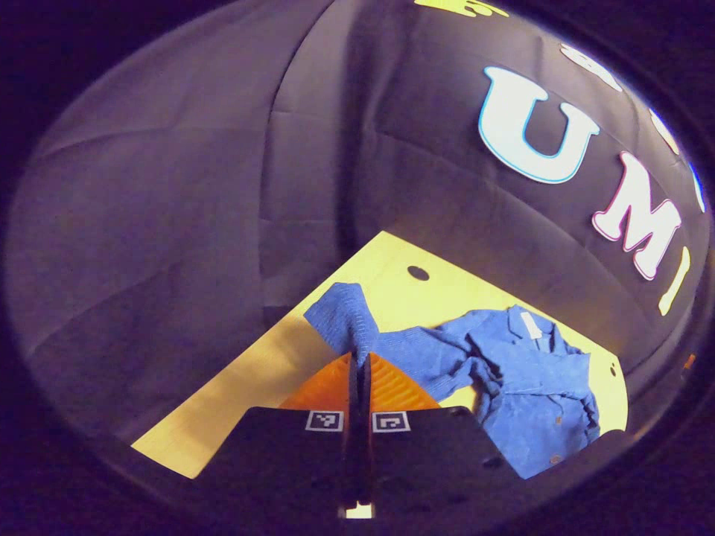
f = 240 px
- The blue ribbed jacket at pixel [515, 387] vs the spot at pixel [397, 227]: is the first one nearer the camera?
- yep
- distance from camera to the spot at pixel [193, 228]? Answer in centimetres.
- 45.9 cm
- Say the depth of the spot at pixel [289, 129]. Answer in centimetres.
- 48.5 cm
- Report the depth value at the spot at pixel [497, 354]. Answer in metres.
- 0.306 m
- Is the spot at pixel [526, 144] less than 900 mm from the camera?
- yep
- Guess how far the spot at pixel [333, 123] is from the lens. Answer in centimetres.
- 50.7 cm
